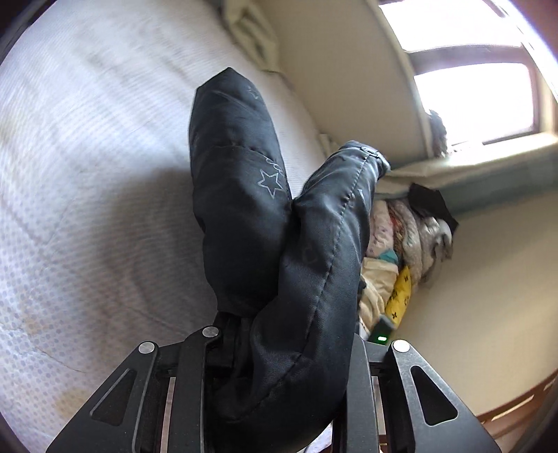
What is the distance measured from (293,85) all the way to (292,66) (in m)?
0.091

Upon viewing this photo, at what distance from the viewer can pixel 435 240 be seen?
0.720m

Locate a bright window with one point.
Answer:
(481, 98)

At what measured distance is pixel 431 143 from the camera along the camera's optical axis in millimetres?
759

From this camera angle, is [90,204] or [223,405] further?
[90,204]

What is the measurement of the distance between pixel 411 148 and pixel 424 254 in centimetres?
52.2

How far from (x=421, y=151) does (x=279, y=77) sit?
0.766 meters

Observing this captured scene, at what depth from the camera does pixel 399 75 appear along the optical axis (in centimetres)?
57.6

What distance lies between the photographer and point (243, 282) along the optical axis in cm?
9.1

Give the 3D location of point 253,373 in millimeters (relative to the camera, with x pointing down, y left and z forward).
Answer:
(51, 7, 67)

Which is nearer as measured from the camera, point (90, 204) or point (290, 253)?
point (290, 253)

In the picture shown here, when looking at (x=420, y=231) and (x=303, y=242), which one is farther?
(x=420, y=231)

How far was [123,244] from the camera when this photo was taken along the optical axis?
15.3cm

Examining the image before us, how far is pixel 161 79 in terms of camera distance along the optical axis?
22.3cm

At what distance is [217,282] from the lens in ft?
0.314

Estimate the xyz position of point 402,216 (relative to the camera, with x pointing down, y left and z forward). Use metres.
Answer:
(-0.091, -0.595, 0.854)

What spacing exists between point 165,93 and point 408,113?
37.93 inches

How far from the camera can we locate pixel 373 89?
667mm

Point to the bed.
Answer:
[86,174]
